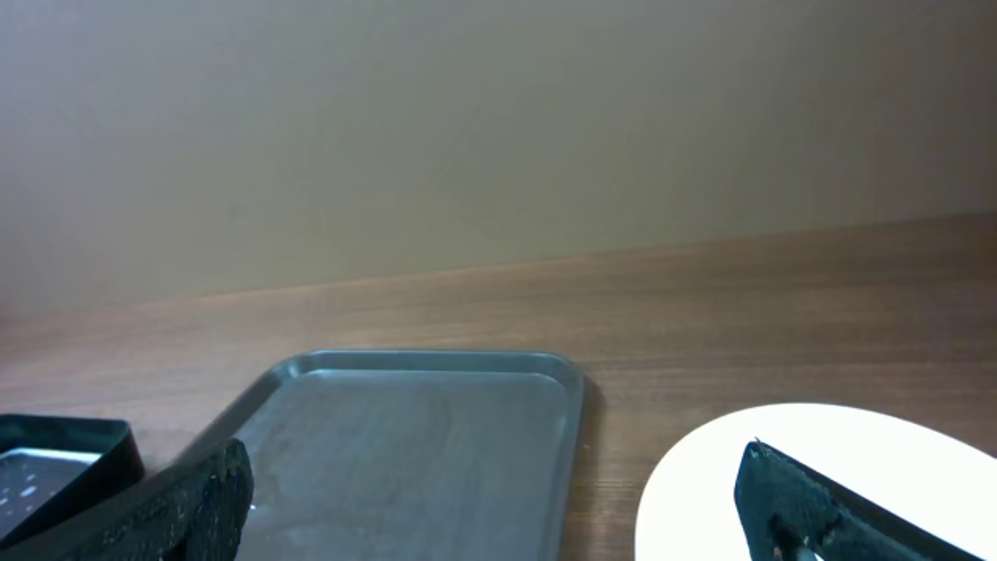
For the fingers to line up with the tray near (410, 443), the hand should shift 63 mm to the left.
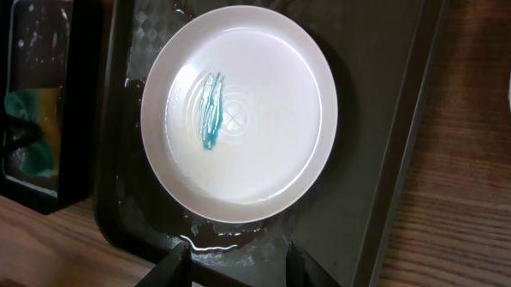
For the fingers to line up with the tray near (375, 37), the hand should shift 103 mm to the right.
